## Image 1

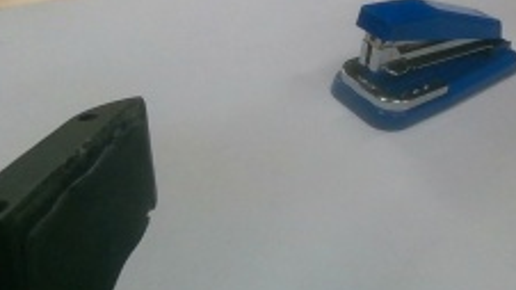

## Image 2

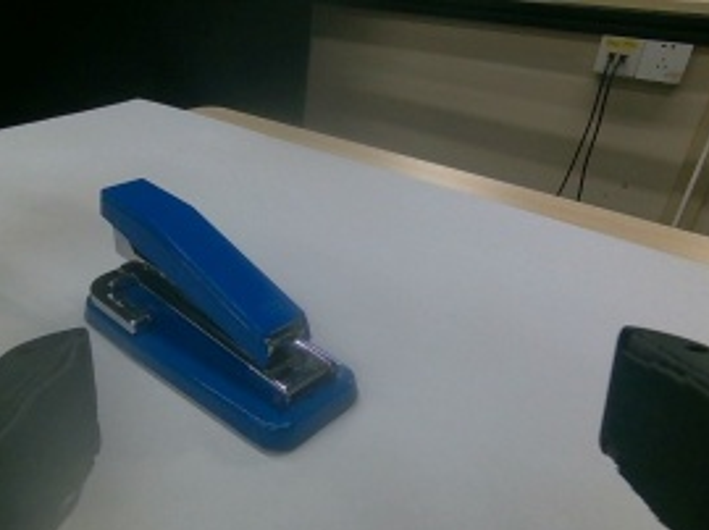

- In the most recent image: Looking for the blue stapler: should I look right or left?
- Left.
